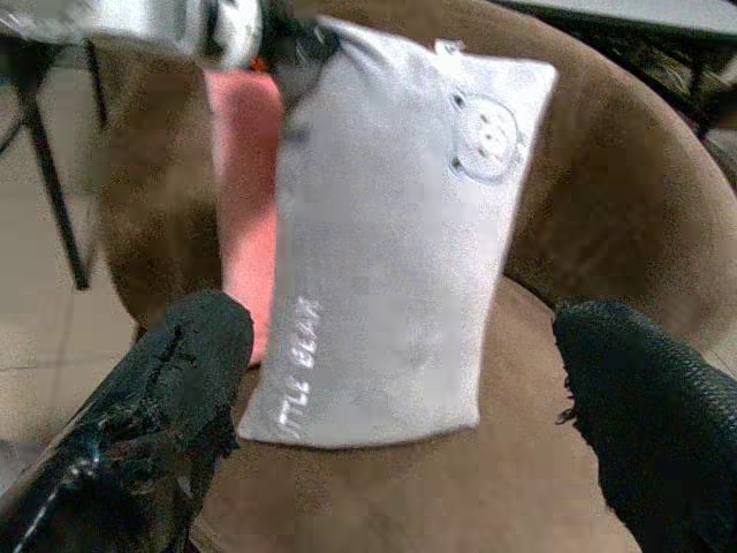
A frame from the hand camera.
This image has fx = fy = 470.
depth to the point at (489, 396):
59cm
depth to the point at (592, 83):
70cm
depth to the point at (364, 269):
44cm
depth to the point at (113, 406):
6cm
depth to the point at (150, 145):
52cm
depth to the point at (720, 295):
61cm
